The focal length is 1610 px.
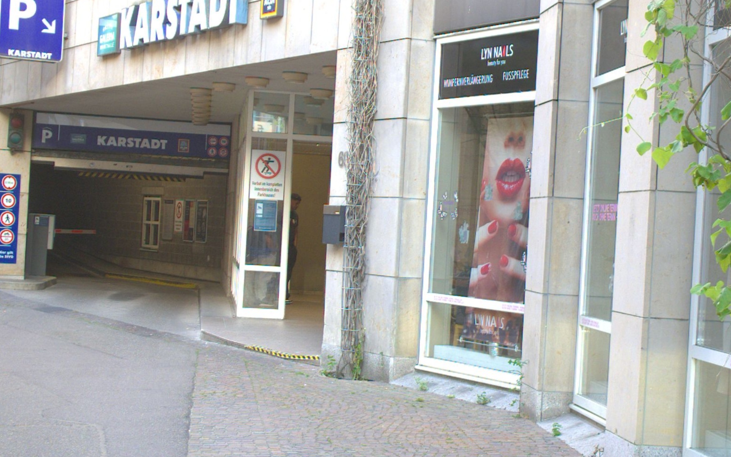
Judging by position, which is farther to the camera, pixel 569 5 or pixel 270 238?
pixel 270 238

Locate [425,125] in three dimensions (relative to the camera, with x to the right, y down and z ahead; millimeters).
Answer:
(564, -964, 15214)

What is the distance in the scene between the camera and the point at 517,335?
14014mm

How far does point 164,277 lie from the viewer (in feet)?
113

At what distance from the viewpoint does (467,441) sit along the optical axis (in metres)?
11.5

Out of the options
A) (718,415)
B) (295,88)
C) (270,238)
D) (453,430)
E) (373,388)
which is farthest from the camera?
(270,238)

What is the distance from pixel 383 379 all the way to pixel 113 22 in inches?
388

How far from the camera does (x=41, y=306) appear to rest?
80.7 ft

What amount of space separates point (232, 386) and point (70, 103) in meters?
13.7

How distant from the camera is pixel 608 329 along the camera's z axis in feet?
38.3

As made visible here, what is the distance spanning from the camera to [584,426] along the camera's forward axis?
39.2ft

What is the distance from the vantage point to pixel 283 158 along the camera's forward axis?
22.0 m

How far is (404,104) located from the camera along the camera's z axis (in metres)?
15.3

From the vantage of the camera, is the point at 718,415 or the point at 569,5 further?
the point at 569,5

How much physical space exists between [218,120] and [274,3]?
9.73 metres

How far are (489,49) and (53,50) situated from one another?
11759mm

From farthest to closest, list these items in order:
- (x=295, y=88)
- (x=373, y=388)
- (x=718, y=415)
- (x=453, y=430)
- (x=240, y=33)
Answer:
(x=295, y=88) → (x=240, y=33) → (x=373, y=388) → (x=453, y=430) → (x=718, y=415)

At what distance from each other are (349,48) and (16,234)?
1418cm

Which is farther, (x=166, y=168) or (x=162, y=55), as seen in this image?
(x=166, y=168)

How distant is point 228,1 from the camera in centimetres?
1901

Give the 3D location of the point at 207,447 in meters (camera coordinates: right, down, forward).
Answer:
(-1.04, 1.44, 10.64)

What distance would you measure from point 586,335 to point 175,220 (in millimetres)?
23729

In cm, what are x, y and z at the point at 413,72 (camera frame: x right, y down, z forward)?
(46, -146, 1521)
